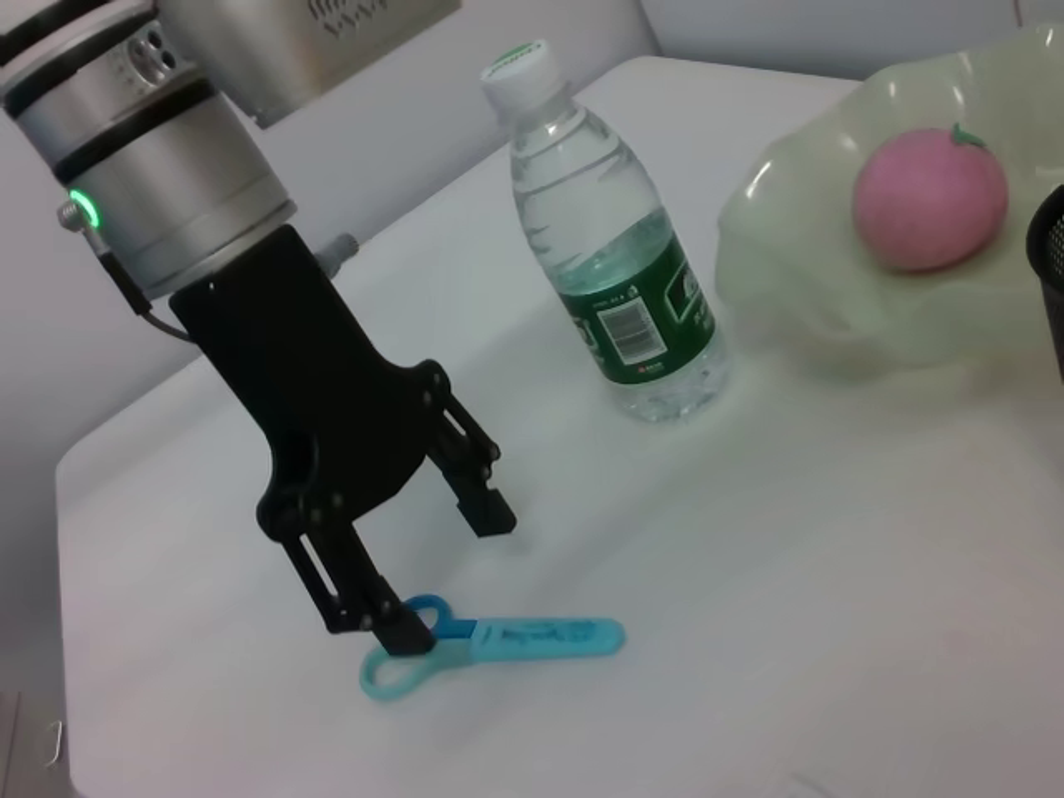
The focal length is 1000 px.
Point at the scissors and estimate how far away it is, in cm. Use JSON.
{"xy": [507, 639], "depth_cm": 40.5}
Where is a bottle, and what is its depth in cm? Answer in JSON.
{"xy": [624, 275], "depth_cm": 42.6}
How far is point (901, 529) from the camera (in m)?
0.366
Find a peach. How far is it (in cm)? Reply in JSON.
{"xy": [931, 198], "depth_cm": 43.4}
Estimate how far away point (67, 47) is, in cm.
28.3
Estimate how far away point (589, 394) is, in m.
0.524
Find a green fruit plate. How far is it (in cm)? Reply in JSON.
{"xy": [832, 306], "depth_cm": 47.2}
